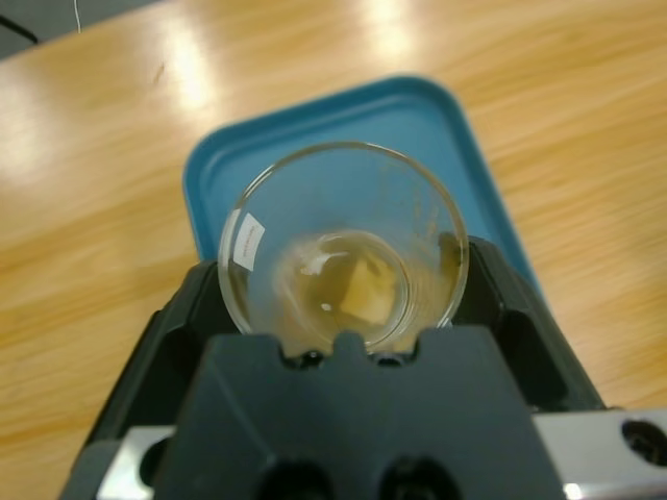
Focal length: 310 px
How far off is pixel (49, 24) from whoever took this picture?
A) 46.6 in
B) 23.1 in
Answer: A
Give the depth of pixel (511, 140) relative to the camera.
A) 4.9 in
B) 7.5 in
C) 11.7 in
Answer: B
Depth estimate for pixel (538, 275), please.
A) 3.2 in
B) 6.9 in
C) 15.0 in
D) 32.4 in
Answer: B
